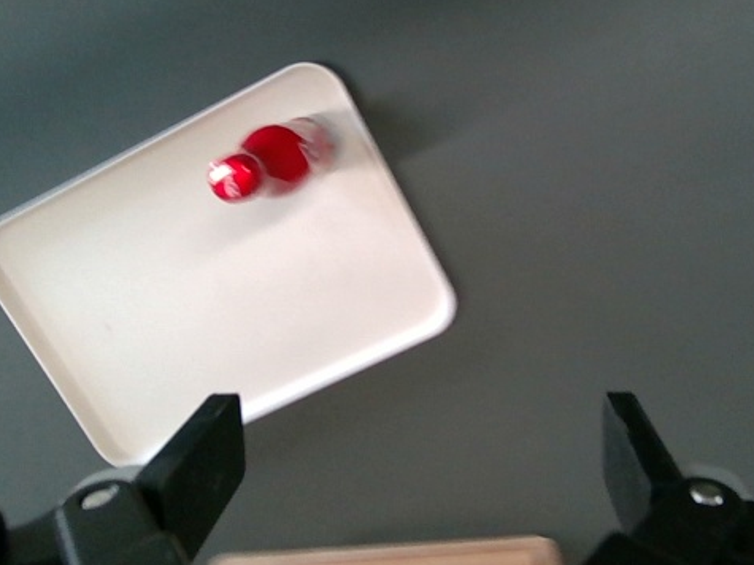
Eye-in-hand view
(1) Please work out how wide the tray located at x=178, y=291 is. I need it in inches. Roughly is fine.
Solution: 14 in
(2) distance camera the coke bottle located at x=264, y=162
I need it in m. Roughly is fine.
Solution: 0.39 m
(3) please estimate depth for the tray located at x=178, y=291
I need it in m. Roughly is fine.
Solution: 0.55 m
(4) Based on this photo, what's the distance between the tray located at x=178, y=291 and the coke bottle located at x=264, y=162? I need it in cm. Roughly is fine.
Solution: 22 cm
